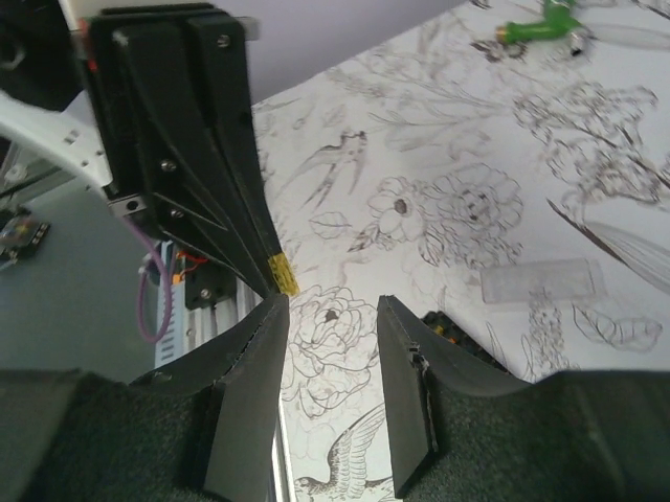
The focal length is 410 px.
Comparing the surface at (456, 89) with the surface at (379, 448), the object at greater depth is the surface at (456, 89).
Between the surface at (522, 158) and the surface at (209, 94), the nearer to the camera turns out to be the surface at (209, 94).
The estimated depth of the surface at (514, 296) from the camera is 39.2 cm.
